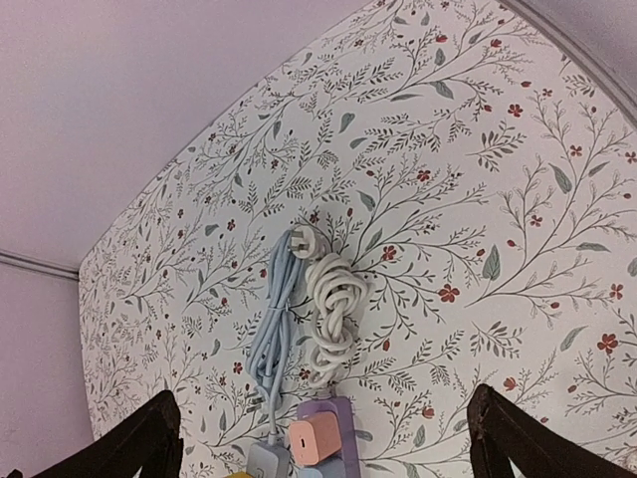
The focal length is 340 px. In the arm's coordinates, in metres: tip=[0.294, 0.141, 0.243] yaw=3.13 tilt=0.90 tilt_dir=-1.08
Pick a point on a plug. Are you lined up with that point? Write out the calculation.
Plug: at (269, 462)
Going straight down, the gripper lands at: (456, 360)
Gap right in the image: about -0.201 m
Gap up in the image: about -0.116 m
Image right, in the arm's axes = (cos(yaw), sin(yaw)) = (cos(3.13), sin(3.13)) = (-1.000, 0.012)
Image up, in the arm's axes = (-sin(yaw), cos(yaw)) = (-0.012, -1.000)
Move = gap right * image right + gap up * image up = -0.201 * (-1.000, 0.012) + (-0.116) * (-0.012, -1.000) = (0.202, 0.114) m
Target = tip + move = (0.294, 0.141) + (0.202, 0.114) = (0.496, 0.255) m
Length of the move = sqrt(0.202^2 + 0.114^2) = 0.232 m
Lined up (within 0.02 m)? 0.232 >= 0.02, so no
